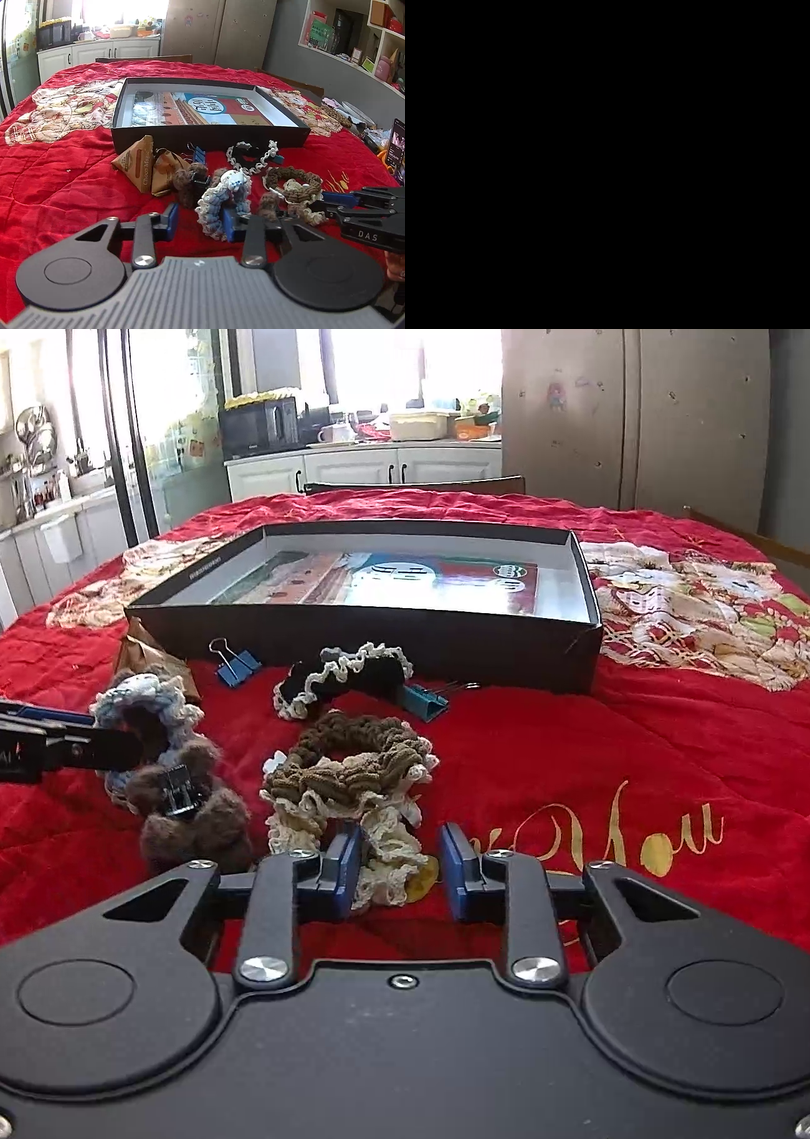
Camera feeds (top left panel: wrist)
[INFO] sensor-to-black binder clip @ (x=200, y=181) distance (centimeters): 17
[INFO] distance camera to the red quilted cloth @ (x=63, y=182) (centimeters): 18
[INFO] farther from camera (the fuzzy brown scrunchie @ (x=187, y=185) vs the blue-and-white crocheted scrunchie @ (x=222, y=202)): fuzzy brown scrunchie
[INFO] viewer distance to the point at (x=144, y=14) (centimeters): 156
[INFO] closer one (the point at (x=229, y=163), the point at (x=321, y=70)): point at (x=229, y=163)
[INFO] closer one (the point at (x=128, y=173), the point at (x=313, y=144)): point at (x=128, y=173)
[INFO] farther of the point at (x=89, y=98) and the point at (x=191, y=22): point at (x=191, y=22)
